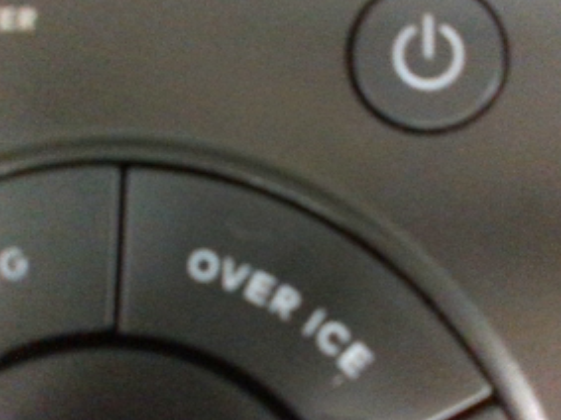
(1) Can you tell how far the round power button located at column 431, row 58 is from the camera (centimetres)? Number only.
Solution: 4.8
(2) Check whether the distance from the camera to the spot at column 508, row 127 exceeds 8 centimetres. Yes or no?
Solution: no
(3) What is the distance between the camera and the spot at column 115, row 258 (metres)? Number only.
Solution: 0.047
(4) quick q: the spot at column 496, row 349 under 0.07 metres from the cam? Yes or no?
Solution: yes
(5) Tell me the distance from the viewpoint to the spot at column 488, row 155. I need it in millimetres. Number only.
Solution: 47
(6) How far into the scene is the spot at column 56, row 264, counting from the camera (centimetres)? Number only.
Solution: 4.7
